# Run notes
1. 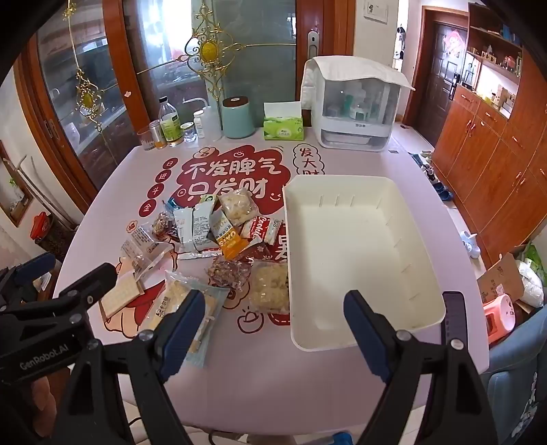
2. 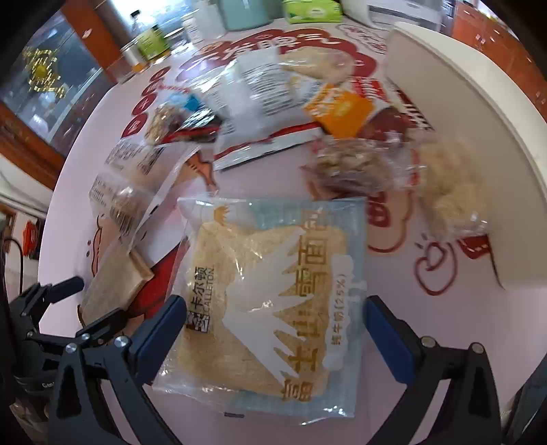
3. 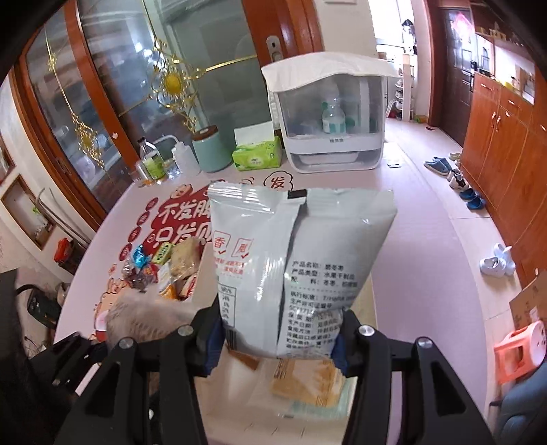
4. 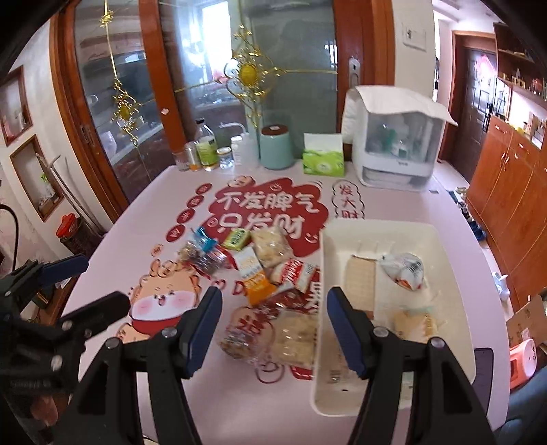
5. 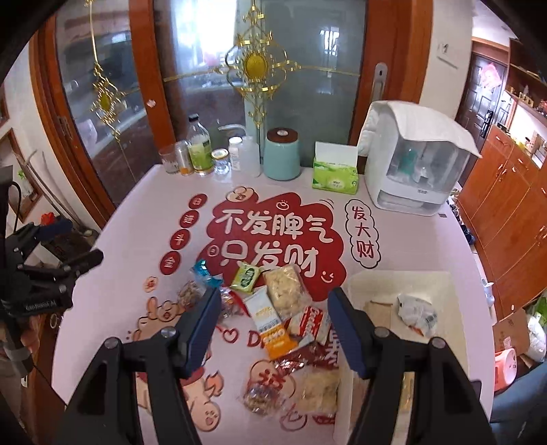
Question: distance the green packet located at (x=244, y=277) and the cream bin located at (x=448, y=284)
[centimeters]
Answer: 41.9 centimeters

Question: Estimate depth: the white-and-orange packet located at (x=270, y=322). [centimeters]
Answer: 33.1 centimeters

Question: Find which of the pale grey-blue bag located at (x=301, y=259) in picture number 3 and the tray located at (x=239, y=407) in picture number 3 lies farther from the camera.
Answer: the tray

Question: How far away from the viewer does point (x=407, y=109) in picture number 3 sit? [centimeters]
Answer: 207.8 centimeters

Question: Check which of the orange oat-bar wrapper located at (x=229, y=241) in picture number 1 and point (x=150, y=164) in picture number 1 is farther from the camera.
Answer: point (x=150, y=164) in picture number 1

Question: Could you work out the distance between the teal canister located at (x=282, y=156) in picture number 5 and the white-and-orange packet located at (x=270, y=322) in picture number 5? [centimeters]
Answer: 41.8 centimeters

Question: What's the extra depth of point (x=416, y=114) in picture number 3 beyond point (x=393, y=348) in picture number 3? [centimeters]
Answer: 204.6 centimeters

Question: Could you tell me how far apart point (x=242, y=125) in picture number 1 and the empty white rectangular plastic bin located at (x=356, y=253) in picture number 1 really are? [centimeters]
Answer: 53.9 centimeters

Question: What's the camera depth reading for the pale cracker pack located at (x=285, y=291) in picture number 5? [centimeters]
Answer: 35.9 centimeters

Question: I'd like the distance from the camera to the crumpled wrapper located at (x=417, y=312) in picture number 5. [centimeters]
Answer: 29.1 centimeters

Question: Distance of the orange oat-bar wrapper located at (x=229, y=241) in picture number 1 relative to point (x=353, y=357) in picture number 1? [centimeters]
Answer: 30.0 centimeters

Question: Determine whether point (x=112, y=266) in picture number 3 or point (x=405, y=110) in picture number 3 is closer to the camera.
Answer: point (x=112, y=266) in picture number 3

